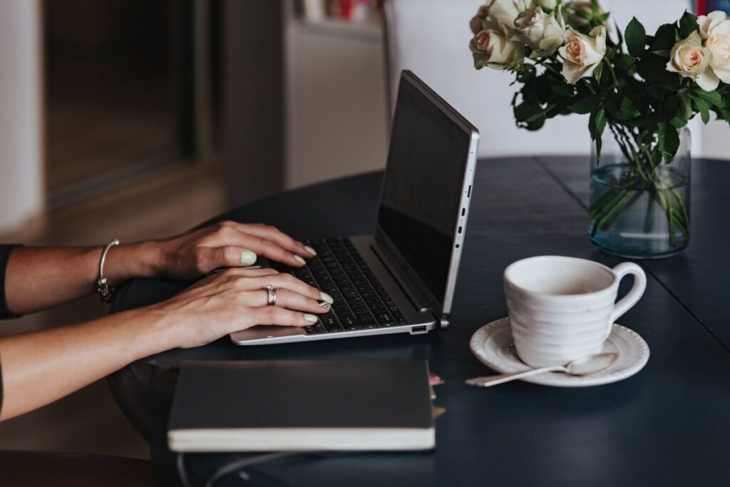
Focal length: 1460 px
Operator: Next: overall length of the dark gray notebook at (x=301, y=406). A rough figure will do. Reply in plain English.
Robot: My estimate is 0.2 m.
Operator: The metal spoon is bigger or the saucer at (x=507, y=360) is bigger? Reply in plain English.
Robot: The saucer, by longest dimension.
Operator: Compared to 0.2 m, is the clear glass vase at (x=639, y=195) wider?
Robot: nope
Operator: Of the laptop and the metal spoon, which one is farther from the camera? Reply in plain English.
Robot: My answer is the laptop.
